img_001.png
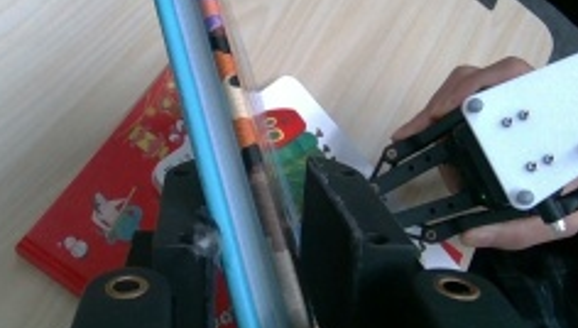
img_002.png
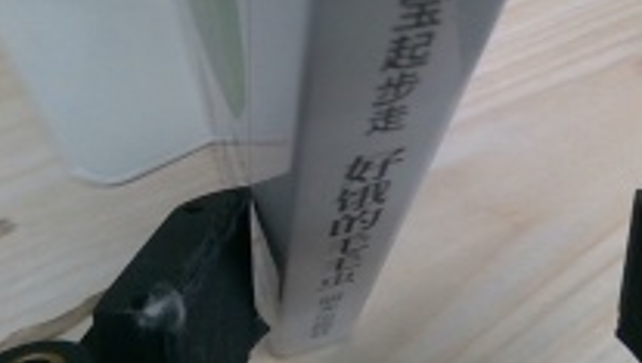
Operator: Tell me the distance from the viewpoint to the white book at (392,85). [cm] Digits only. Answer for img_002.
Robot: 5.7
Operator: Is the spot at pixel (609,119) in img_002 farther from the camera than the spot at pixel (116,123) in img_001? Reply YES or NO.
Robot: NO.
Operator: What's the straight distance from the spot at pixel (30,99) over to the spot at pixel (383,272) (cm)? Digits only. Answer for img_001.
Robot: 29.2
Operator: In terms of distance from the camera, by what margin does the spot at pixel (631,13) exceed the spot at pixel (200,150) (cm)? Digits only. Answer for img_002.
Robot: 3.4
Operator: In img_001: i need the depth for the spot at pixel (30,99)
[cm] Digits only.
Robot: 30.9
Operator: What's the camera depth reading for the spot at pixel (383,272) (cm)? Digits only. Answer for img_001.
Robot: 8.0
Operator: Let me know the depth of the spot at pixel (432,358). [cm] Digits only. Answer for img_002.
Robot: 13.2
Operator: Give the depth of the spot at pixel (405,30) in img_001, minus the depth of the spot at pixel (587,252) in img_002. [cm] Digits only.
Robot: 32.6
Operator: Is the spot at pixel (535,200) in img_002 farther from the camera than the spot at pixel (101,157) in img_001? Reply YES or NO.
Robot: NO.
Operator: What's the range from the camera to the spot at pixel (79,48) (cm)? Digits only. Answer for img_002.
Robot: 15.8
